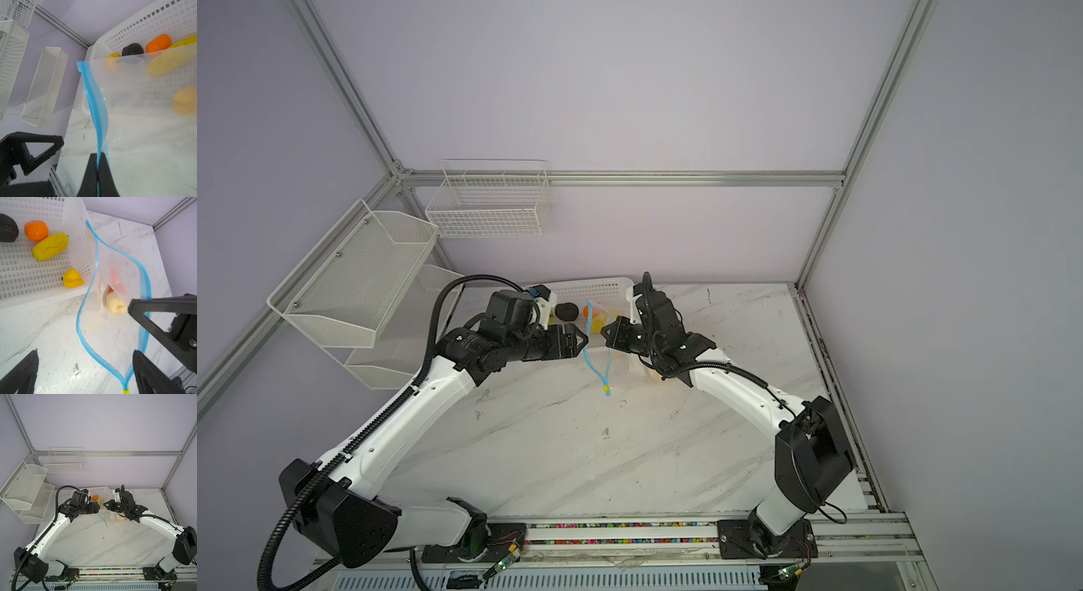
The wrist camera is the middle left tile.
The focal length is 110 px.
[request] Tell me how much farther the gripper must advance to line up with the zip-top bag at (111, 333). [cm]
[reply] 22.9 centimetres
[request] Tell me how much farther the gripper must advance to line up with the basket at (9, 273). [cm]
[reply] 22.3 centimetres
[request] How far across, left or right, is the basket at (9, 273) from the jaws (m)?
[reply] left: 0.201 metres
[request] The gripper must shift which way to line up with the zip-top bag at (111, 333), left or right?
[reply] right
